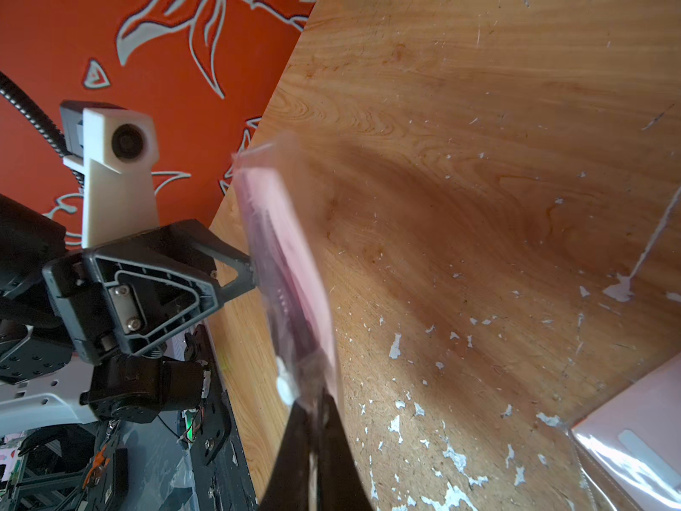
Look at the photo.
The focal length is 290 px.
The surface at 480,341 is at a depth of 20.6 cm.
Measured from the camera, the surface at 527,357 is 18.8 cm away.
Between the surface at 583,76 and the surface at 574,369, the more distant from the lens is the surface at 583,76.
